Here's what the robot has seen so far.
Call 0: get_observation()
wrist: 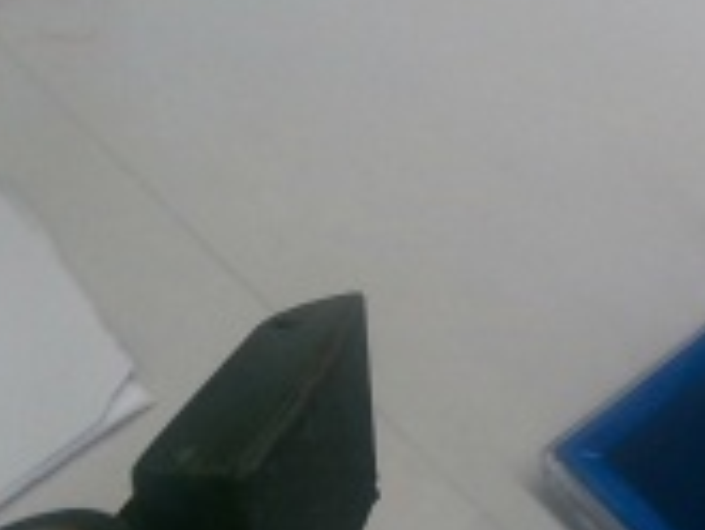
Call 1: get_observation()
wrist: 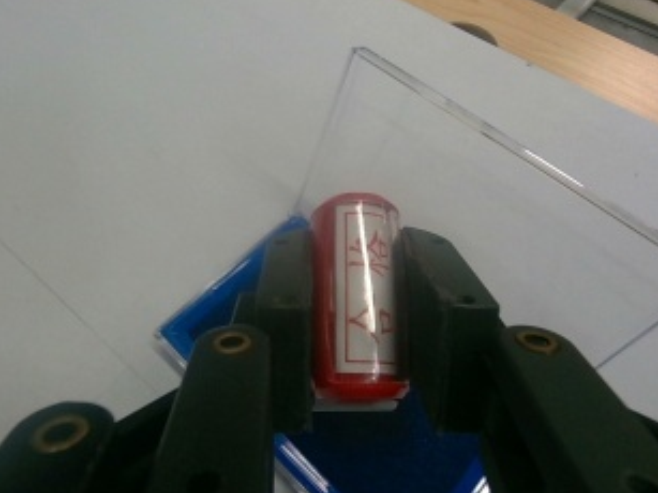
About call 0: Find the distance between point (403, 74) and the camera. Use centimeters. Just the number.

33.3

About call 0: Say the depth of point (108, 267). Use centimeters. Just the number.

29.6

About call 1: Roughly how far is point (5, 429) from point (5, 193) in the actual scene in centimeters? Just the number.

12.2

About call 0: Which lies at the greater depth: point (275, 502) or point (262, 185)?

point (262, 185)

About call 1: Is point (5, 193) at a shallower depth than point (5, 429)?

no

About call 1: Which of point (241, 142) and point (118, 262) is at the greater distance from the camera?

point (241, 142)

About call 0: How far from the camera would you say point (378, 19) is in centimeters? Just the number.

35.5

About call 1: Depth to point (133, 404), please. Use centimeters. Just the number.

19.3

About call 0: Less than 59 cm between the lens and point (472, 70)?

yes

